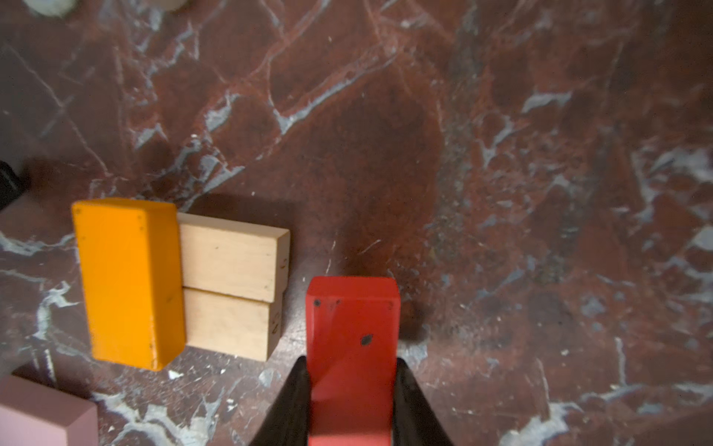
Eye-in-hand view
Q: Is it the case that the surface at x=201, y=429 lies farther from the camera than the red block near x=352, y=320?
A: yes
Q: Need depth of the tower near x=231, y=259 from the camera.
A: Its depth is about 10cm.
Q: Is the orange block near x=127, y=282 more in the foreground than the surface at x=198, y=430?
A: yes
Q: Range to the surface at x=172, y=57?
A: That's 10cm.
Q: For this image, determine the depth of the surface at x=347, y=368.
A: Somewhere near 8cm.
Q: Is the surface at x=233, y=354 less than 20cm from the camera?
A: yes
